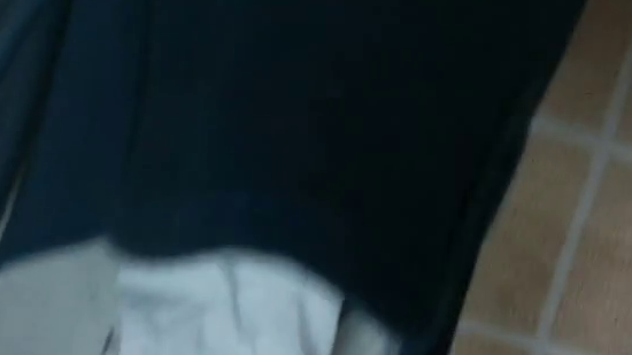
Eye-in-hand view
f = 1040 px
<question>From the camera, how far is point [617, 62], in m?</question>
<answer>Estimated at 0.199 m.</answer>
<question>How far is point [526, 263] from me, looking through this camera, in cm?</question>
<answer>19.8 cm.</answer>
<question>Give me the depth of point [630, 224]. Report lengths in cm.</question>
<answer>19.9 cm from the camera.</answer>
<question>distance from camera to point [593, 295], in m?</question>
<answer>The camera is 0.199 m from point [593, 295].</answer>
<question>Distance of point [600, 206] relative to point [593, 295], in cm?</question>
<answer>About 1.7 cm apart.</answer>
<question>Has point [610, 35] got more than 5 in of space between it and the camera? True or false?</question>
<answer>true</answer>
